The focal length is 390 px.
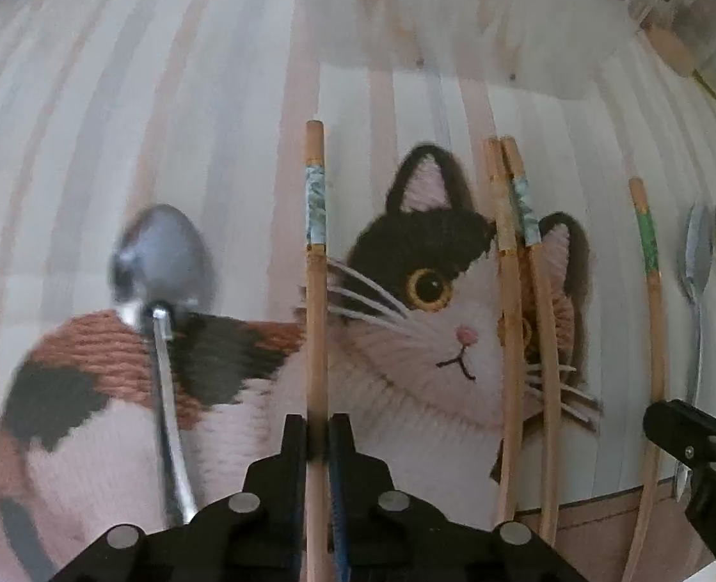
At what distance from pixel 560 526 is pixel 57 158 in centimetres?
31.0

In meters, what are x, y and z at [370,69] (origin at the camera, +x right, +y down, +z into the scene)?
(0.010, -0.114, 0.179)

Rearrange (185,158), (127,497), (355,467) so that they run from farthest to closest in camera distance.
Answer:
(185,158) > (127,497) > (355,467)

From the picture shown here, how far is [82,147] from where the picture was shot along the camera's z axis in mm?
154

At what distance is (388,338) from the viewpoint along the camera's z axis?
5.86 inches

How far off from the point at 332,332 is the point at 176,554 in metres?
0.10

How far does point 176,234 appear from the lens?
0.488 ft

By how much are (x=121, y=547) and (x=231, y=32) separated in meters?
0.24

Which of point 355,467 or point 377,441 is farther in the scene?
point 377,441

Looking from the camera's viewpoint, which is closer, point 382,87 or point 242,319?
point 242,319

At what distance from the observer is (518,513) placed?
138 millimetres

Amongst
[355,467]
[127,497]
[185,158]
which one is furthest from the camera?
[185,158]

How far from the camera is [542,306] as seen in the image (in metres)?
0.15

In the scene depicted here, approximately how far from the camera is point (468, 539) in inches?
2.55

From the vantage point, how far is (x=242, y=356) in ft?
0.46

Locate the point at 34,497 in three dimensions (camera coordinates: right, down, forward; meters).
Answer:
(-0.146, 0.093, 0.113)

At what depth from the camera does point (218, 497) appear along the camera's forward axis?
126 mm

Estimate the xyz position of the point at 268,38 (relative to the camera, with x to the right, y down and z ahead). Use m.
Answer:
(-0.044, -0.142, 0.180)

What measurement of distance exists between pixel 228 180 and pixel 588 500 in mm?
223

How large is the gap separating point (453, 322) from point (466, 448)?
0.05 m

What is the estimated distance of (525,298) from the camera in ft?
0.51

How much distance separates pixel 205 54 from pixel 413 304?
17.1 cm
